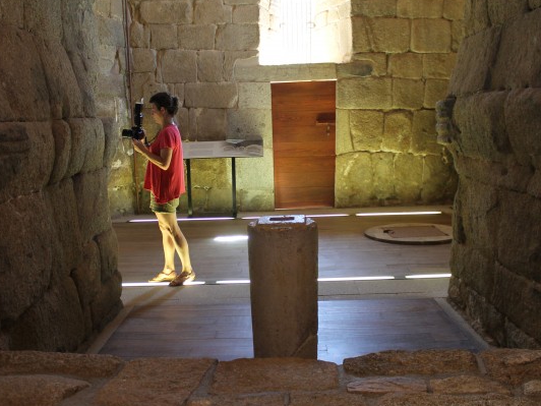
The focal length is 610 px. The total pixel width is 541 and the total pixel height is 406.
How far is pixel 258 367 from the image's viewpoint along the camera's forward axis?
2.04 metres

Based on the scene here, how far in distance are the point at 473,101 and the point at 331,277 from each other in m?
1.86

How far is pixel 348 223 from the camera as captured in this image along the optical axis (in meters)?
7.06

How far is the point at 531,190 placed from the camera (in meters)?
2.96

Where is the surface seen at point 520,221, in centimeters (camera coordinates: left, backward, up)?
(-125, -310, -9)

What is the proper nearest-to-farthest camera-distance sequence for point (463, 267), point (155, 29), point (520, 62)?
point (520, 62) → point (463, 267) → point (155, 29)

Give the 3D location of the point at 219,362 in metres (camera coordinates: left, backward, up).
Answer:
(0.18, -2.10, -0.55)

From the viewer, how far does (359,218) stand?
7395 millimetres

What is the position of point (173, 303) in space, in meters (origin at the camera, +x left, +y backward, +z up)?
(0.67, -4.21, -0.70)

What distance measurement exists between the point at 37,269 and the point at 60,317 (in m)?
0.42

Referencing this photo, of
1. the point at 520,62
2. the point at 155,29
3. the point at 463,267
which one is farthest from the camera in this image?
the point at 155,29

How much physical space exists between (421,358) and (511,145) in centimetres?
152

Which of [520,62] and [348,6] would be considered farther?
[348,6]

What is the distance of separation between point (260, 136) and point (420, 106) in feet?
6.93

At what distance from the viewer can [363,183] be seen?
818 cm

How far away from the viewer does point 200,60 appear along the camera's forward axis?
7834 mm

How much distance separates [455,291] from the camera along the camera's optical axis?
13.4 ft

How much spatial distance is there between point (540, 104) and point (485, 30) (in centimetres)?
111

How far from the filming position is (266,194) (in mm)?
8123

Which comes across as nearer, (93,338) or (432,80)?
(93,338)

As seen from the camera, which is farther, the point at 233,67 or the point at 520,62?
the point at 233,67

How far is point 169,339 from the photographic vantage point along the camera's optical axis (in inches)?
139

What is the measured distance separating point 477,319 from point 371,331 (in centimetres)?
64
